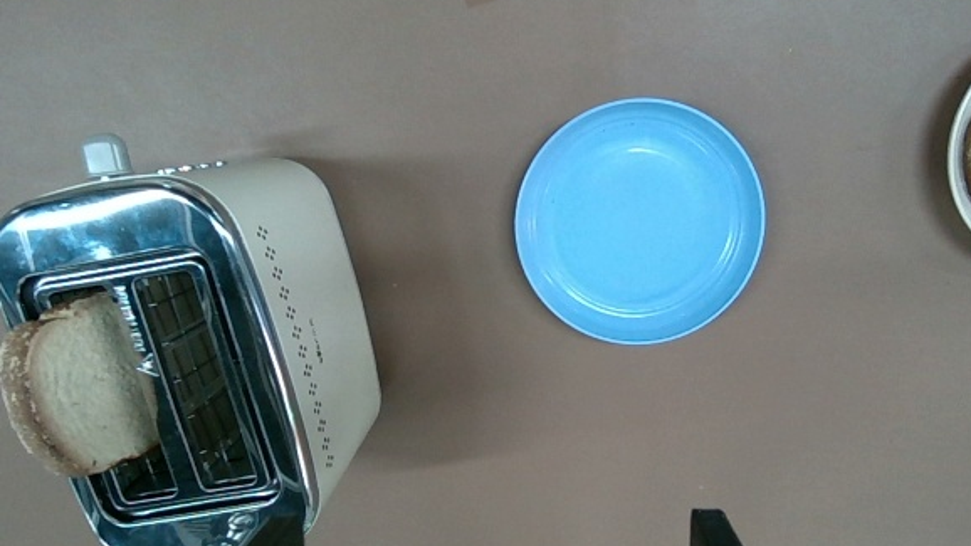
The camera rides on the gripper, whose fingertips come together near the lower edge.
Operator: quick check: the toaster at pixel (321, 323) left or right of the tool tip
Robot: Aligning the TCP with the toaster at pixel (321, 323) requires a shift to the left.
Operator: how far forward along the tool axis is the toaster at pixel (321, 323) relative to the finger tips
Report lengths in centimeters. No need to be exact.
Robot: Along the tool axis, the toaster at pixel (321, 323) sits beyond the tool tip by 29 centimeters.
